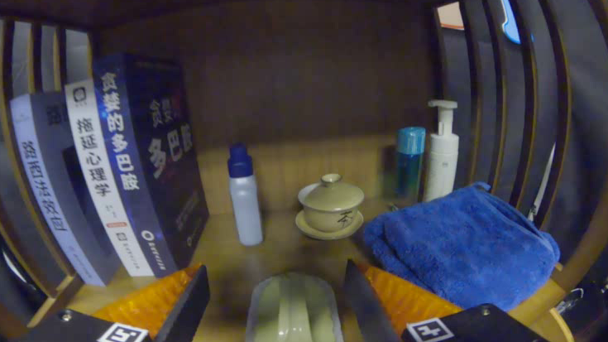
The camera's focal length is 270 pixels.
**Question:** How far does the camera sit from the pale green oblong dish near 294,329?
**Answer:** 0.145 m

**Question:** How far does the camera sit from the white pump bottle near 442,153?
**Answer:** 0.347 m

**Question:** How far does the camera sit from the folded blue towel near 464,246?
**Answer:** 0.199 m

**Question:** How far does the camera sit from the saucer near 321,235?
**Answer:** 0.311 m

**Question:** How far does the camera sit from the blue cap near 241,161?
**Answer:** 0.279 m

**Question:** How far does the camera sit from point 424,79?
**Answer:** 0.388 m

